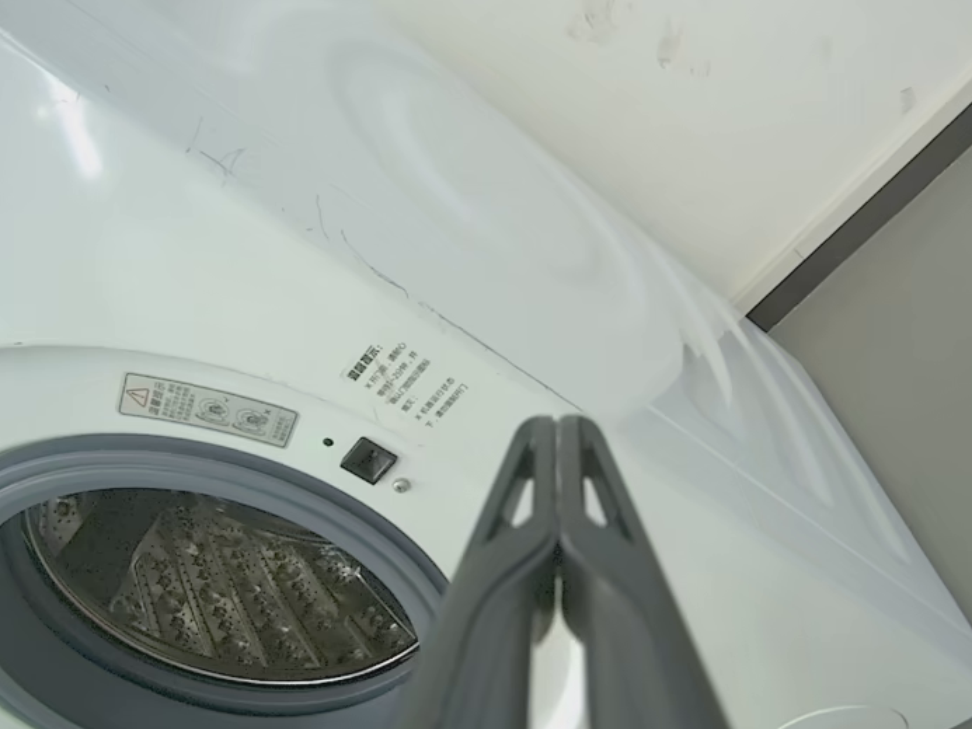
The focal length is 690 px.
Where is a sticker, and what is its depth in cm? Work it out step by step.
Pixel: (163, 400)
Edges: (122, 391), (293, 427)
Size in the image = √((293 − 122)² + (427 − 391)²) = 175 px
Actual size ≈ 8.2 cm
Depth = focal length × actual size ÷ size in the image = 690 × 8.2 ÷ 175 = 32.3 cm
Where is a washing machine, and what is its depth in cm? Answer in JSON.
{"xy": [138, 290], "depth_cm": 28.4}
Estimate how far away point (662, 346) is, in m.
0.511
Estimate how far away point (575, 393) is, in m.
0.336
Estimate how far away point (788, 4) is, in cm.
78.2
